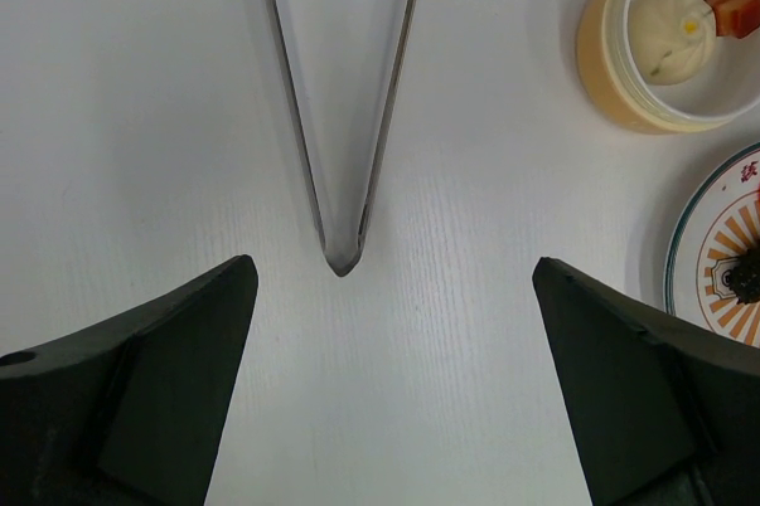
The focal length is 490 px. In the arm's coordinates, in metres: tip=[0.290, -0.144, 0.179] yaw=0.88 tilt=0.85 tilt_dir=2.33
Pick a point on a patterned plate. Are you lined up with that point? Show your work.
Patterned plate: pixel (724, 219)
Where the gripper would land if lowered straight down: (365, 233)
Gap right in the image ≈ 0.253 m
Gap up in the image ≈ 0.011 m
Image right, in the arm's axes = (cos(yaw), sin(yaw)) = (cos(0.88), sin(0.88)) = (0.637, 0.771)
Image up, in the arm's axes = (-sin(yaw), cos(yaw)) = (-0.771, 0.637)
Move = gap right × image right + gap up × image up = 0.253 × (0.637, 0.771) + 0.011 × (-0.771, 0.637) = (0.153, 0.202) m
New position = tip + move = (0.290, -0.144) + (0.153, 0.202) = (0.443, 0.058) m
Length of the move = √(0.153² + 0.202²) = 0.253 m
Lined up (within 0.02 m)? 0.253 ≥ 0.02, so no
